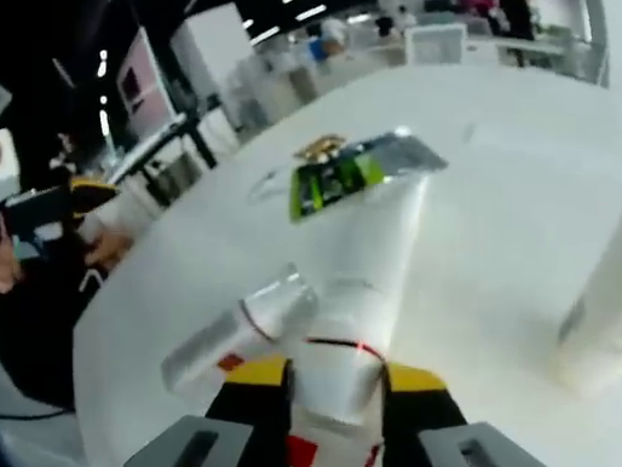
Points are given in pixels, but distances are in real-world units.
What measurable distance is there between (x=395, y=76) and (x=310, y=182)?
0.560 metres

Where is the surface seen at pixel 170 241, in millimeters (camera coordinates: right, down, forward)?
(-206, 9, 335)

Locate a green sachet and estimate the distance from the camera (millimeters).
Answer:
[341, 178], 262 millimeters

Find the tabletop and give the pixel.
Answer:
(505,196)

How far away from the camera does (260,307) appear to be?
0.482ft

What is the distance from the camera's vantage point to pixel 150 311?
23.4 cm

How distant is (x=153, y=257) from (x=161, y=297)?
0.368 feet

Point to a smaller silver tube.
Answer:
(232, 335)

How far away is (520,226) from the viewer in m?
0.138

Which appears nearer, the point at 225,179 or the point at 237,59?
the point at 225,179

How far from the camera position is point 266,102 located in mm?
3143

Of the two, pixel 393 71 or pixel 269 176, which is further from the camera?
pixel 393 71

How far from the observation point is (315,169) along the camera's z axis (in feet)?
0.982

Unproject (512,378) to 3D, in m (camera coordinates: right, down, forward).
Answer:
(0.096, 0.070, 0.081)

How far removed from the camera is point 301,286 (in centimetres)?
15.9

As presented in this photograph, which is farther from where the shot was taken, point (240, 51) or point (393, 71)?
point (240, 51)

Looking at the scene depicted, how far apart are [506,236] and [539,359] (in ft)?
0.294

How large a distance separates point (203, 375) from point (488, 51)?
2.354 meters

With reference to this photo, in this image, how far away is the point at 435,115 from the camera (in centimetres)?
31.6

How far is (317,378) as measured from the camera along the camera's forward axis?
95 mm
